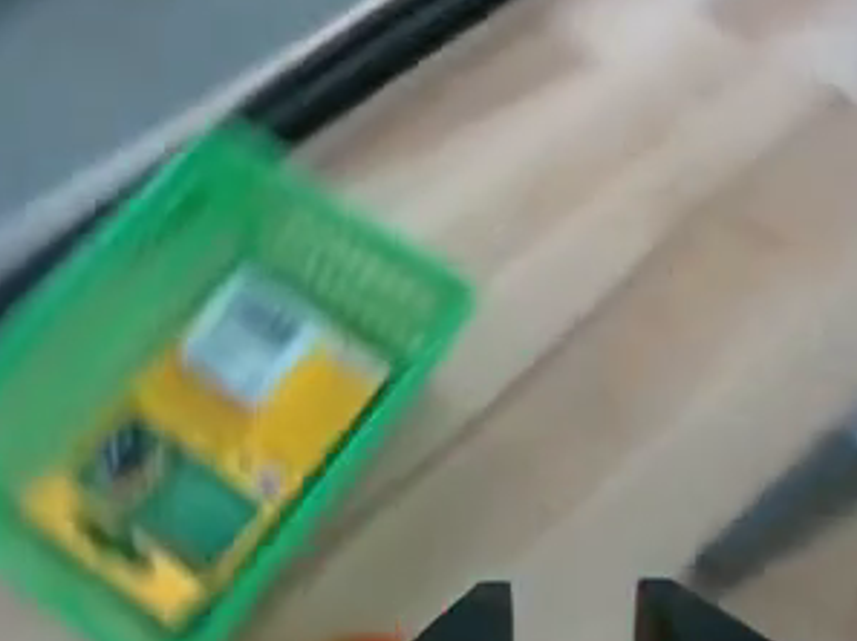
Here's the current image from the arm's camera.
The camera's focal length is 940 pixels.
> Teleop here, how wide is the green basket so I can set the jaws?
About 15 centimetres across.
